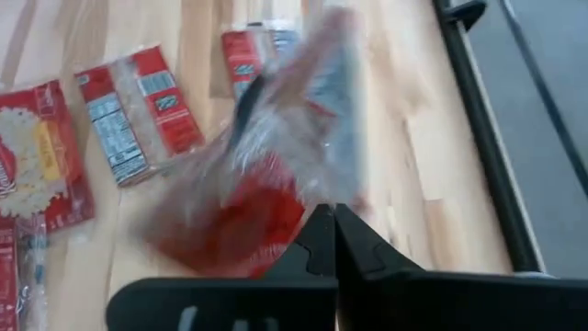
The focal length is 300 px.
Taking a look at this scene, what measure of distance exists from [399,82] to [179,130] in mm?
295

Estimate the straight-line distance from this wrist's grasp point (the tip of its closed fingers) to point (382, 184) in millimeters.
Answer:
253

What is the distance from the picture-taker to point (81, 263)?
10.71 inches

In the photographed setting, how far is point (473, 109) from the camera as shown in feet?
1.33

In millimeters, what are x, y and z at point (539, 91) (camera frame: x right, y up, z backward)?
(1312, 404, -1582)

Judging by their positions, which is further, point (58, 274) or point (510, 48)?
point (510, 48)

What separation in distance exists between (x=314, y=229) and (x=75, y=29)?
0.45 m

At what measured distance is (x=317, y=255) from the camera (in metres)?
0.07

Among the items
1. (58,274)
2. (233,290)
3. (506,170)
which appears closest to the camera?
(233,290)

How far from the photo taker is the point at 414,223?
33.2cm

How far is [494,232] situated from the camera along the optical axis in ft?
1.12

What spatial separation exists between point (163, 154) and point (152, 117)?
50mm

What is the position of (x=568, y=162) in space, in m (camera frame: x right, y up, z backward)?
(1.323, 0.022, -1.429)

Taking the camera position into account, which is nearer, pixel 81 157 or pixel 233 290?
pixel 233 290

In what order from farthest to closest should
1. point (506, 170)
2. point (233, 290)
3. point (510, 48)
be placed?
point (510, 48) → point (506, 170) → point (233, 290)

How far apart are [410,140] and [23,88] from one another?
457mm

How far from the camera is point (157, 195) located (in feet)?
1.00

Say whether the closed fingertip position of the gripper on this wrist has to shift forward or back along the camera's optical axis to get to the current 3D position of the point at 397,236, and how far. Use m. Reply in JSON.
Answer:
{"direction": "forward", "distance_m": 0.214}

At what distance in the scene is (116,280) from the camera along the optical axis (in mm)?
270

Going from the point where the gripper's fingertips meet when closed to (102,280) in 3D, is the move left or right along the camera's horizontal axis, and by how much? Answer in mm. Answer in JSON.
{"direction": "left", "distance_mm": 187}

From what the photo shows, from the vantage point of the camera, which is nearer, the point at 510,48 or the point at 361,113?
the point at 361,113

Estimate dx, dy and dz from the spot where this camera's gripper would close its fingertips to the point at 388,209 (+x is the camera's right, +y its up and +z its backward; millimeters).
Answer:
(93, -29, -225)

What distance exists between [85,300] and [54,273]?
1.52 inches

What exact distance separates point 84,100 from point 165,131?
0.337 feet

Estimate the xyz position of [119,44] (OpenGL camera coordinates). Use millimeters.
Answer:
(-224, 155, -374)

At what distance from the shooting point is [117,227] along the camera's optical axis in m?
0.29

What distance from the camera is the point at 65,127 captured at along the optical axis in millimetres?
314
